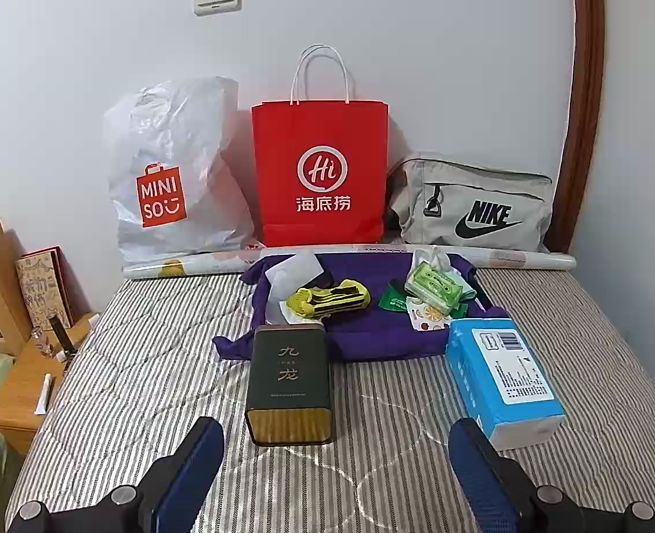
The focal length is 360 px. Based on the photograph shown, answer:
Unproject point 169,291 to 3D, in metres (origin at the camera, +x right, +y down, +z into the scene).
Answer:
(-0.269, 0.034, 0.567)

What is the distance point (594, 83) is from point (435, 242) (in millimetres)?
589

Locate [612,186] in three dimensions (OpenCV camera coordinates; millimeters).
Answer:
(635, -217, 604)

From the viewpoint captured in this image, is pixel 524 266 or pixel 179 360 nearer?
pixel 179 360

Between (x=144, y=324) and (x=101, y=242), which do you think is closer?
(x=144, y=324)

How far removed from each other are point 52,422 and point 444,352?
524 millimetres

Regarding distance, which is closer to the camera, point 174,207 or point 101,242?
point 174,207

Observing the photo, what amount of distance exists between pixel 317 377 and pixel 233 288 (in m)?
0.293

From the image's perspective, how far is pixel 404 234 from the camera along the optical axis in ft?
2.271

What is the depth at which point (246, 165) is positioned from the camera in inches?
25.63

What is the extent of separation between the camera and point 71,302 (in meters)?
0.800

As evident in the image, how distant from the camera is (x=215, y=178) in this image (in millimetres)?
559

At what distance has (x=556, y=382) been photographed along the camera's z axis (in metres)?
0.386

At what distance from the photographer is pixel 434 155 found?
0.630m

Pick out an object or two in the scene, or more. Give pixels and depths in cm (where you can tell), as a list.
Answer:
- dark tin (290,384): 31.4 cm
- purple cloth (377,332)

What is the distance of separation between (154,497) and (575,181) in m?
0.960

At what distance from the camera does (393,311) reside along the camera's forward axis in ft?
1.655

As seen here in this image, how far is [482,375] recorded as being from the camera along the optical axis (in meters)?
0.326
